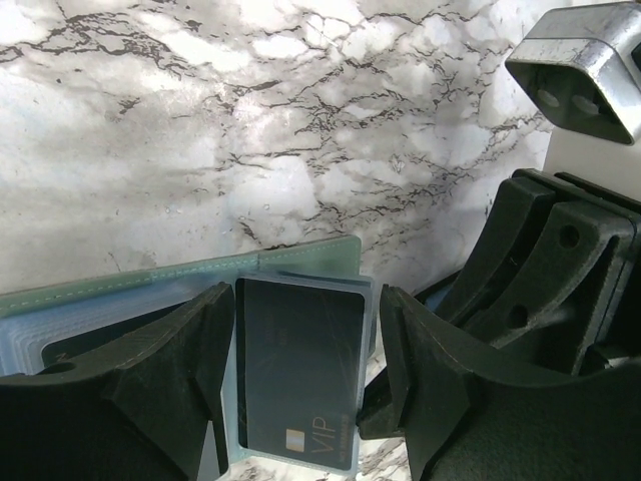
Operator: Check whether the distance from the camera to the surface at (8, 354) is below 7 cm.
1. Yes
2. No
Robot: 2
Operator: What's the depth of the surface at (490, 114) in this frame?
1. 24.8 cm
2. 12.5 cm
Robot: 1
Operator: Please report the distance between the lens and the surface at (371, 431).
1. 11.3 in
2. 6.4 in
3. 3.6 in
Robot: 2
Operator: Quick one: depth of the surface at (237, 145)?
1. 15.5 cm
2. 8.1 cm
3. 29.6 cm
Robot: 1
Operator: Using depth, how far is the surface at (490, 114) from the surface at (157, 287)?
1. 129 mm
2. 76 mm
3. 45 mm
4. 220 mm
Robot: 4
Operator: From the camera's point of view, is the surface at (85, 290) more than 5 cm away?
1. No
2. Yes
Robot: 2
